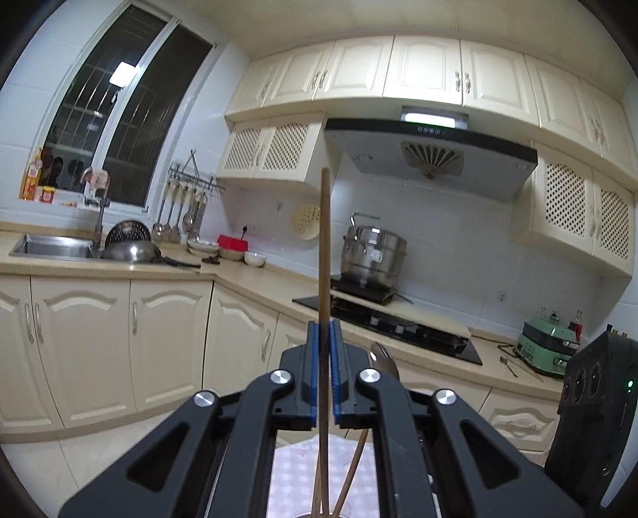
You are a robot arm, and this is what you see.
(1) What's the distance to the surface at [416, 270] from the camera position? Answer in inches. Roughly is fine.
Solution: 49 inches
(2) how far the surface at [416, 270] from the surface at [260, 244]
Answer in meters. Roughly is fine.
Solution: 1.06 meters
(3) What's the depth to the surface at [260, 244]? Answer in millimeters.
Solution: 1701 millimeters
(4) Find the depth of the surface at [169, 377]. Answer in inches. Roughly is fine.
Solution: 37 inches
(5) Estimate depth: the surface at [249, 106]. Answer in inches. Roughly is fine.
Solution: 50 inches
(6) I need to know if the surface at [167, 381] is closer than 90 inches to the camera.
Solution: Yes
